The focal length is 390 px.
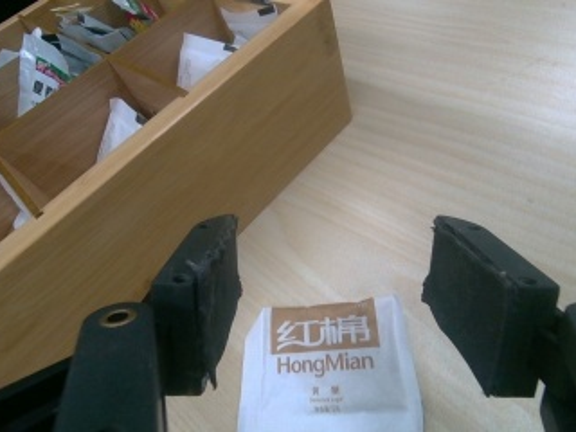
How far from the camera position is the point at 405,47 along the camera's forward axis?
0.261m

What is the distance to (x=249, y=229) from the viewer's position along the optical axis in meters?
0.206

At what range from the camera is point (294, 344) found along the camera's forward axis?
155mm

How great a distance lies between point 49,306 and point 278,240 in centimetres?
10.0

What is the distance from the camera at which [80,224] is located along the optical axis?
141mm

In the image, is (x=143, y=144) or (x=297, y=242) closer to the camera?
(x=143, y=144)

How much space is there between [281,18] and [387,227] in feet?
0.348

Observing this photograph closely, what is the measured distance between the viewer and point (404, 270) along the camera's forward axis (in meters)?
0.170

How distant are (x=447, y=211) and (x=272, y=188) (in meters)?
0.088

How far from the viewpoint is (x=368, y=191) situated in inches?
7.86

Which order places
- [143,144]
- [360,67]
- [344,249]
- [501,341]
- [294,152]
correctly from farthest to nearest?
[360,67], [294,152], [344,249], [143,144], [501,341]

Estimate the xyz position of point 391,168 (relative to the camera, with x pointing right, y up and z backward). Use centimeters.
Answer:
(5.4, 2.5, -20.4)

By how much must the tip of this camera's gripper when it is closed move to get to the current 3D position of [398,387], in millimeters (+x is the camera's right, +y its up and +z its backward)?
(28, -56, -28)

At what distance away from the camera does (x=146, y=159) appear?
148 millimetres

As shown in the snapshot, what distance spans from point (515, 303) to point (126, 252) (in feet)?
0.462

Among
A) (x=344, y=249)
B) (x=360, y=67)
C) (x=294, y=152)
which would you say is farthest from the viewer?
(x=360, y=67)

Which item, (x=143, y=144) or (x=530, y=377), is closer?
(x=530, y=377)

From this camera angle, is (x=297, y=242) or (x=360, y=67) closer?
(x=297, y=242)

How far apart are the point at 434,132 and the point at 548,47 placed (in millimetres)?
92

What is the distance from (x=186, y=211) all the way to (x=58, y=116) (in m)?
0.083

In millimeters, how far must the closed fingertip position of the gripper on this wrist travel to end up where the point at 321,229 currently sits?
82

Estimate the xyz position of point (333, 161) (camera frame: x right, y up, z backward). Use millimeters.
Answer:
(26, 31, -218)

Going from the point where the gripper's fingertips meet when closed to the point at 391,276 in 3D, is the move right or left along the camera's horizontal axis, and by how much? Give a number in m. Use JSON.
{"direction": "right", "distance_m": 0.033}

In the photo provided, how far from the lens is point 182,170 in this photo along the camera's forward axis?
0.162 m

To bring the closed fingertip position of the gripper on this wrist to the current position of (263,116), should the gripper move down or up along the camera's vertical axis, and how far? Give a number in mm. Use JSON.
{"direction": "up", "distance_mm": 52}

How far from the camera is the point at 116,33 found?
7.84 inches

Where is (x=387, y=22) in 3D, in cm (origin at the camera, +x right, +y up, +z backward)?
(7.3, 14.2, -28.4)
